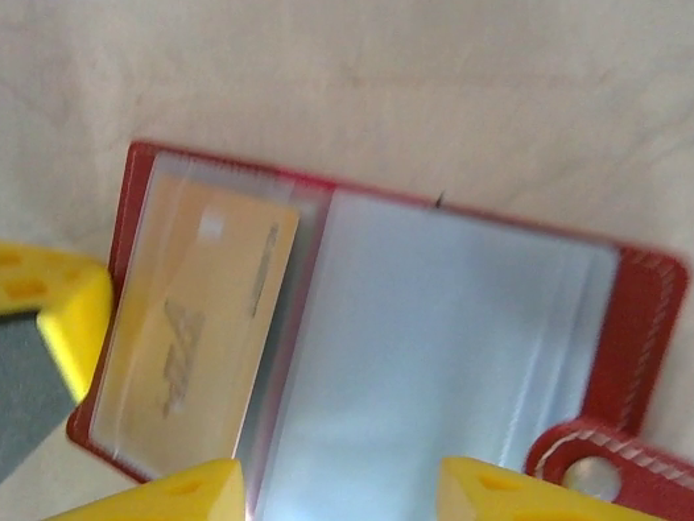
Euclidean distance to the red card holder located at (633, 315) from fingertips = 3 inches
